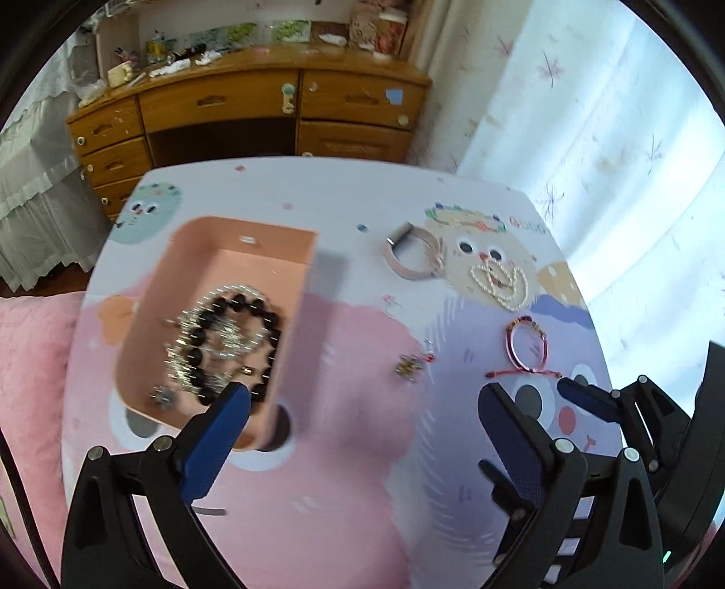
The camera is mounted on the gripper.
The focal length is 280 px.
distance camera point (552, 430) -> 22.0 centimetres
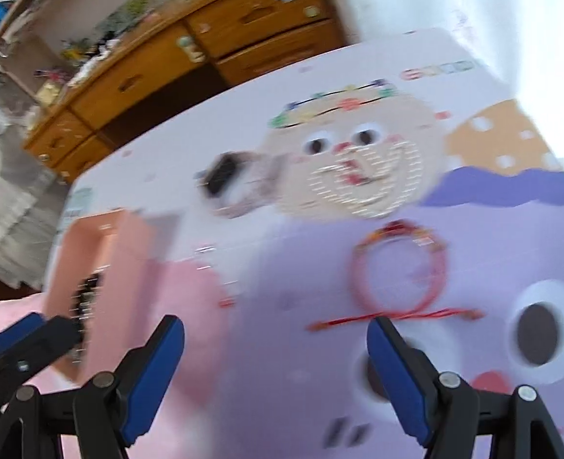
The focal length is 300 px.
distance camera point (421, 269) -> 17.7 centimetres
